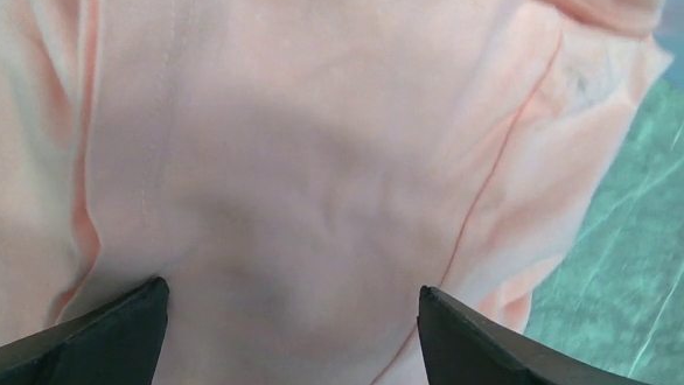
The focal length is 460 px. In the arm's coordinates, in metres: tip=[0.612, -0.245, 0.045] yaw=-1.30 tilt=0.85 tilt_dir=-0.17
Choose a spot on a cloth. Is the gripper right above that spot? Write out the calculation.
Cloth: at (304, 138)
Spot straight below the gripper: (275, 285)
Gap right in the picture ~ 0.010 m
Gap up in the picture ~ 0.052 m
Picture right, in the arm's axes = (cos(yaw), sin(yaw)) = (cos(-1.30), sin(-1.30)) = (0.267, -0.964)
Picture up, in the arm's axes = (-sin(yaw), cos(yaw)) = (0.964, 0.267)
Move = gap right * picture right + gap up * picture up = 0.010 * (0.267, -0.964) + 0.052 * (0.964, 0.267) = (0.053, 0.004) m
Target = tip + move = (0.612, -0.245) + (0.053, 0.004) = (0.665, -0.241) m
Length of the move = sqrt(0.053**2 + 0.004**2) = 0.053 m
Lined up (within 0.02 m)? 0.053 >= 0.02, so no
